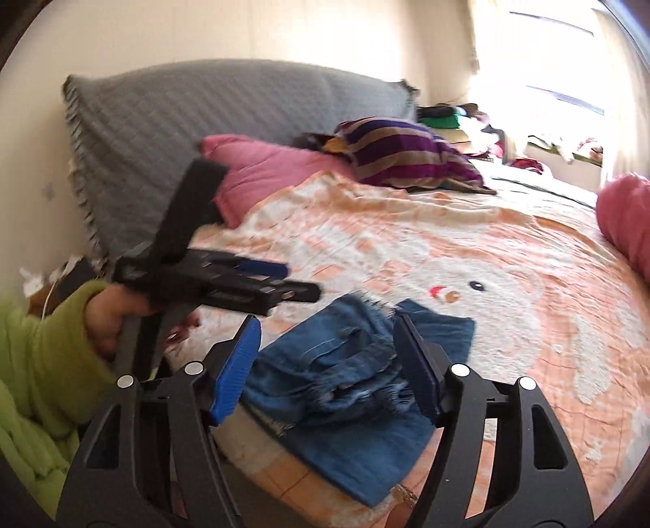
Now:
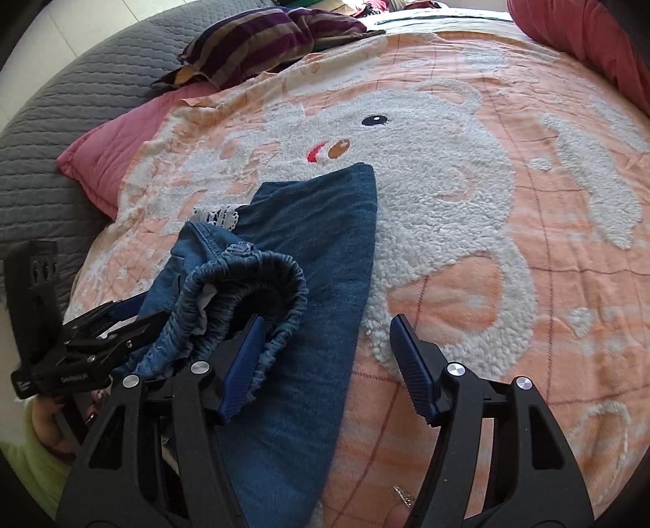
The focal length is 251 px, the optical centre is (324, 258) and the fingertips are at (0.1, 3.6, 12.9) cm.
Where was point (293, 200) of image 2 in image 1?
[430, 322]
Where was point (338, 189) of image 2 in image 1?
[458, 328]
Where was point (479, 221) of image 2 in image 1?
[513, 370]
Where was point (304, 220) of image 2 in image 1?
[434, 336]
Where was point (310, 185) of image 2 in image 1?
[443, 318]
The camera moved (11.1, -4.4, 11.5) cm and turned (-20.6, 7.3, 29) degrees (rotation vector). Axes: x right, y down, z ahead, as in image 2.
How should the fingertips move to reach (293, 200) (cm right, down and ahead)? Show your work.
Match in image 1: (430, 322)
Lens distortion: too large to triangulate
Depth ≈ 17.6 cm
Right of the camera = (x - centre x) · depth / focal length = (293 - 324) · 17.6 / 251 = -2.2 cm
Down from the camera = (y - centre y) · depth / focal length = (200 - 258) · 17.6 / 251 = -4.1 cm
From the fingertips = (right, down, depth) - fingertips = (-2.2, -4.1, 17.6) - (0.1, 3.6, 12.9) = (-2.3, -7.7, 4.7) cm
Between the fingers? no
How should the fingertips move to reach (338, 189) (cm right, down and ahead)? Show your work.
Match in image 1: (458, 328)
Lens distortion: too large to triangulate
Depth ≈ 15.9 cm
Right of the camera = (x - centre x) · depth / focal length = (338 - 324) · 15.9 / 251 = 0.9 cm
Down from the camera = (y - centre y) · depth / focal length = (189 - 258) · 15.9 / 251 = -4.4 cm
From the fingertips = (right, down, depth) - fingertips = (0.9, -4.4, 15.9) - (0.1, 3.6, 12.9) = (0.8, -8.0, 3.0) cm
Between the fingers? no
